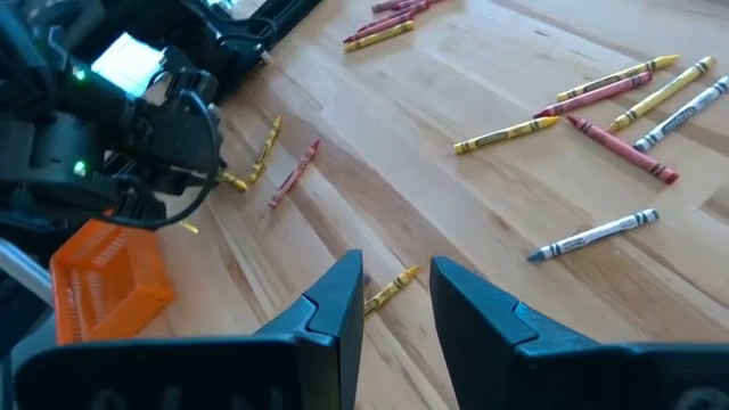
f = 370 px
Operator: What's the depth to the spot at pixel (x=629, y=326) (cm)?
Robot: The camera sees the spot at pixel (x=629, y=326) at a depth of 24.2 centimeters.
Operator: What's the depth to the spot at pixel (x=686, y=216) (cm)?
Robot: The camera sees the spot at pixel (x=686, y=216) at a depth of 25.3 centimeters.
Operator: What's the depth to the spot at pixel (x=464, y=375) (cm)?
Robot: The camera sees the spot at pixel (x=464, y=375) at a depth of 8.1 centimeters.
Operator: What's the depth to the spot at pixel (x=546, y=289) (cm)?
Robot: The camera sees the spot at pixel (x=546, y=289) at a depth of 27.1 centimeters.
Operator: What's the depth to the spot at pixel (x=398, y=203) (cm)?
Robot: The camera sees the spot at pixel (x=398, y=203) at a depth of 35.1 centimeters.
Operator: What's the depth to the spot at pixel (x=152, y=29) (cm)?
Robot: The camera sees the spot at pixel (x=152, y=29) at a depth of 43.8 centimeters.
